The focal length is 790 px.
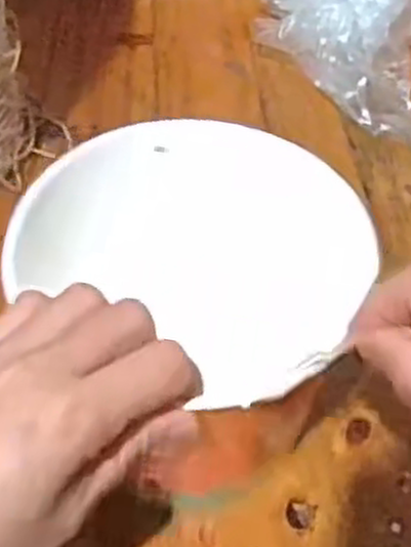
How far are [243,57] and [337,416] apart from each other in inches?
13.66

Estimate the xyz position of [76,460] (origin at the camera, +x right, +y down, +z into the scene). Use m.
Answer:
(-0.040, 0.059, 0.265)

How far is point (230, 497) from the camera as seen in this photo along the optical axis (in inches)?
16.72

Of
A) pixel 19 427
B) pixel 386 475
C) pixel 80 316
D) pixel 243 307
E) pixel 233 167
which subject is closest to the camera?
pixel 19 427

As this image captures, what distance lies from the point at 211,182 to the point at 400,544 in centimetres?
20.9

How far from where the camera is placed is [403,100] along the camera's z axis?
0.626m

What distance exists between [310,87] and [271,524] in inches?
14.72

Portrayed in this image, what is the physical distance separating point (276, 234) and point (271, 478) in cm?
14.0

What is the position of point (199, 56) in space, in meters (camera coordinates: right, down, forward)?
(-0.005, -0.188, 0.669)

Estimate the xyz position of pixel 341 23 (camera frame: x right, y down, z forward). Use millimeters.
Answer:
(111, -206, 621)

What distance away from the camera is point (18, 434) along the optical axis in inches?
10.11

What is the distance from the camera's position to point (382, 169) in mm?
594

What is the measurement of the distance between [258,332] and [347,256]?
5.8 cm

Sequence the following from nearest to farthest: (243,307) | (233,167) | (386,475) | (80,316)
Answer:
(80,316) < (243,307) < (233,167) < (386,475)

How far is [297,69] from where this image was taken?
26.16 inches

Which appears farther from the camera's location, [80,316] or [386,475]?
[386,475]

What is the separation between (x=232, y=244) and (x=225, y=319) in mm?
42

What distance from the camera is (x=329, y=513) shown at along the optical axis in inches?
16.60

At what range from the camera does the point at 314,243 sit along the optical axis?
369 mm

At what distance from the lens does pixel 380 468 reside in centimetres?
43.8

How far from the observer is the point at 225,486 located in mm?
428

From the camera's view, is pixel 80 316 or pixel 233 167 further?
pixel 233 167

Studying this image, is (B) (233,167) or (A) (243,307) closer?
(A) (243,307)
